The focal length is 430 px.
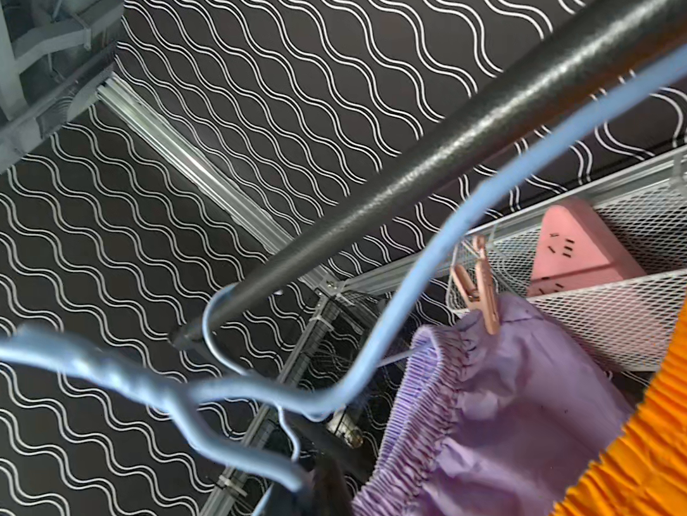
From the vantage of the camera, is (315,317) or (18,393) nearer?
(18,393)

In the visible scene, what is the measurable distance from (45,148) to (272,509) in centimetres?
76.3

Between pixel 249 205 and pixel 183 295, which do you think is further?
pixel 249 205

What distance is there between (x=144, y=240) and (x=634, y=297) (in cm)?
65.4

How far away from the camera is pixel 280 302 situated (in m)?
0.795

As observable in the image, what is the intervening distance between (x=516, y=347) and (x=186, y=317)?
21.25 inches

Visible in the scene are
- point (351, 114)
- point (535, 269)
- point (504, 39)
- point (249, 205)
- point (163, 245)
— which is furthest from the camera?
point (249, 205)

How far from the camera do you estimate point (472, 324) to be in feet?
1.151

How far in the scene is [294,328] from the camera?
80.0cm

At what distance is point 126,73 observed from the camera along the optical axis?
0.678 meters

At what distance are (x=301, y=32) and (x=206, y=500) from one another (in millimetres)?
640

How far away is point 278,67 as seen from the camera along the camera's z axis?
0.529m

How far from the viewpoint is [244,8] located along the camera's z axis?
1.612ft

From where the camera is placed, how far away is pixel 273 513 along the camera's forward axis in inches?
2.50

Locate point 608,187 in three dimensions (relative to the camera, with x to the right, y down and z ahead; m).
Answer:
(0.234, -0.059, 0.395)

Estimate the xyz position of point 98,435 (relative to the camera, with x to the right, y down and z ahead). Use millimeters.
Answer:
(-355, 238, 595)

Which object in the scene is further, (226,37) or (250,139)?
(250,139)

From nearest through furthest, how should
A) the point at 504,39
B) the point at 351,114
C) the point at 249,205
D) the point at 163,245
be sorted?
the point at 504,39
the point at 351,114
the point at 163,245
the point at 249,205

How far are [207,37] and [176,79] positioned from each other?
119 mm

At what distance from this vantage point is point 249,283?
0.750 ft

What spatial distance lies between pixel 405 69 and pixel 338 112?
11.1 cm

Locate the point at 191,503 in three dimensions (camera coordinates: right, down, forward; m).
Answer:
(-0.235, 0.348, 0.644)

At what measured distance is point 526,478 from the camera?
27.6cm
